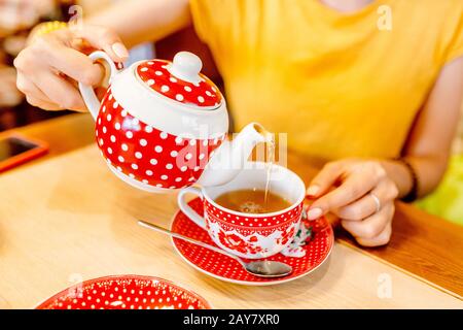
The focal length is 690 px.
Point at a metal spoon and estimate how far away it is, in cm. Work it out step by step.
Pixel: (249, 267)
Opposite edges: (138, 222), (288, 273)
Size in pixels = √((288 - 138)² + (273 - 222)²) = 158 px
Physical size ≈ 15.3 cm
Distance from the camera = focal length · physical size / size in pixels = 690 · 15.3 / 158 = 66.8 cm
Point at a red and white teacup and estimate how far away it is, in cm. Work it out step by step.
Pixel: (250, 224)
Opposite edges: (191, 220), (303, 206)
Size in pixels = √((303 - 191)² + (220 - 206)²) = 113 px
Physical size ≈ 10.7 cm
Distance from the camera = focal length · physical size / size in pixels = 690 · 10.7 / 113 = 65.3 cm
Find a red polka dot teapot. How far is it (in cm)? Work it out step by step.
Pixel: (168, 126)
Opposite edges: (79, 85), (244, 161)
Size in pixels = √((244 - 79)² + (161 - 85)²) = 182 px
Physical size ≈ 16.3 cm
Distance from the camera = focal length · physical size / size in pixels = 690 · 16.3 / 182 = 61.8 cm
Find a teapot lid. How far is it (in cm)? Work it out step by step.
Pixel: (181, 80)
Opposite edges: (139, 63), (221, 99)
Size in pixels = √((221 - 139)² + (99 - 63)²) = 90 px
Physical size ≈ 8.1 cm
Distance from the camera = focal length · physical size / size in pixels = 690 · 8.1 / 90 = 62.1 cm
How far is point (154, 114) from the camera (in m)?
0.605
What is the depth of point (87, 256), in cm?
69.3
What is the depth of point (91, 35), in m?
0.755
